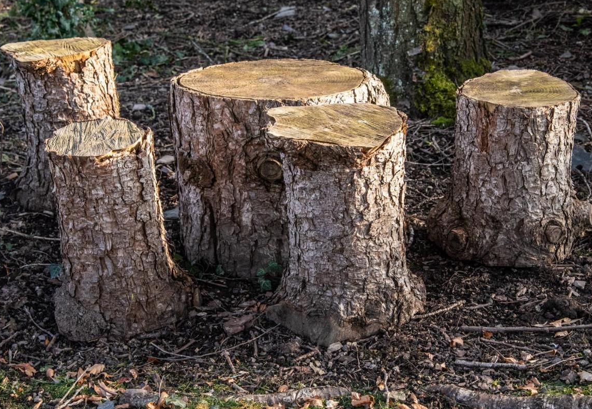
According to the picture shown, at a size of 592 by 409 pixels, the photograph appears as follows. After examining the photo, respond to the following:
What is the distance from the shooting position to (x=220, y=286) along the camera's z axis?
3.54 meters

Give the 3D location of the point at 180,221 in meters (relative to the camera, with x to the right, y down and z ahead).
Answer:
(-0.64, 0.09, 3.72)

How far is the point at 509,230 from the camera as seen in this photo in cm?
342

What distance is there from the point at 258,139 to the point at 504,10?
181 inches

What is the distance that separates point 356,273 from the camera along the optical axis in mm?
2929

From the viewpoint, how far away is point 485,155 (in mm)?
3313

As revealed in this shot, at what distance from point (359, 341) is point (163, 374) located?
2.89 feet

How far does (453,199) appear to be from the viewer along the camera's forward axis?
140 inches

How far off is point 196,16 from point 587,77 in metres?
4.29

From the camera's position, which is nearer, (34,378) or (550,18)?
(34,378)

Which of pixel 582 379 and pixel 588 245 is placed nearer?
pixel 582 379

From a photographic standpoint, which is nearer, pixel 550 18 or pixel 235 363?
pixel 235 363

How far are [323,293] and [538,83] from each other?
1612mm

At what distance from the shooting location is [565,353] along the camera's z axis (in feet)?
9.38

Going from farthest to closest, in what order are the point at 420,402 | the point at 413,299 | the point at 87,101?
the point at 87,101 → the point at 413,299 → the point at 420,402

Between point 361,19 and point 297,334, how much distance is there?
9.48 feet

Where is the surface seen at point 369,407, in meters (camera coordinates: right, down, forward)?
(0.29, 0.79, 2.60)

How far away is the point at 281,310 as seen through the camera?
3137 mm

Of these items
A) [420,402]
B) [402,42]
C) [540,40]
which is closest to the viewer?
[420,402]

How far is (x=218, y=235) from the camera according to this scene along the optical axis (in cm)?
355

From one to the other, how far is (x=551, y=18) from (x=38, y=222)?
16.7 feet

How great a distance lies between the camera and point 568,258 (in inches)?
139

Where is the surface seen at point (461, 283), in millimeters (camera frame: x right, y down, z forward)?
(849, 407, 3409)
